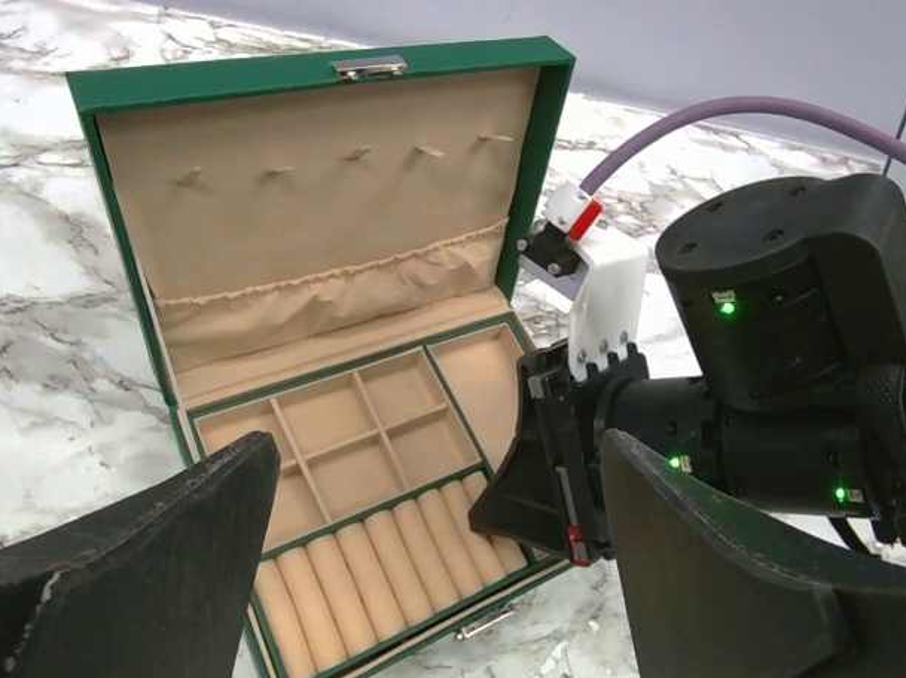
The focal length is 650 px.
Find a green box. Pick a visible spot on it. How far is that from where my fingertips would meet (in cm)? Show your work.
Where the fingertips would meet: at (437, 446), depth: about 14.9 cm
Green box: at (320, 179), depth: about 31.7 cm
Forward = object depth - fingertip depth = 31.7 - 14.9 = 16.8 cm
Right of the fingertips: about -6.6 cm
Down from the fingertips: about -11.0 cm
Distance = sqrt(forward^2 + right^2 + down^2) = sqrt(16.8^2 + (-6.6)^2 + (-11.0)^2) = 21.1 cm
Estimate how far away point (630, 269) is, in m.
0.291
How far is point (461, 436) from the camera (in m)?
0.395
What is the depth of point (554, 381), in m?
0.277
